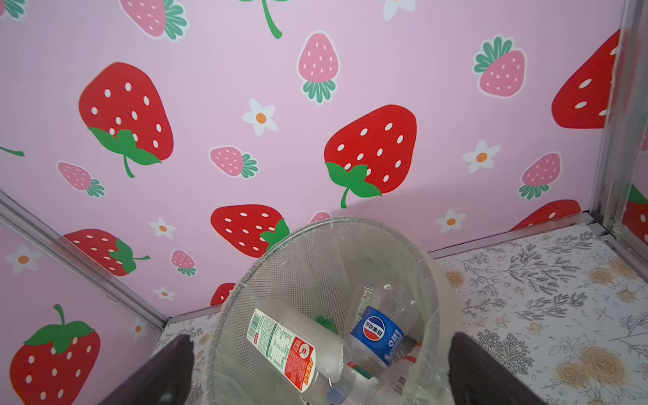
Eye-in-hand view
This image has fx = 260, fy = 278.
Does the red-and-white labelled bottle seen at [287, 353] or pixel [435, 58] sit farther from the camera? Format: JSON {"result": "pixel [435, 58]"}
For this image, determine the depth of pixel [474, 145]. (in mm) Format: JSON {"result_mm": 480}
Between pixel [179, 117] and pixel [242, 281], which is further from where the shot was taken? Format: JSON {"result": "pixel [179, 117]"}
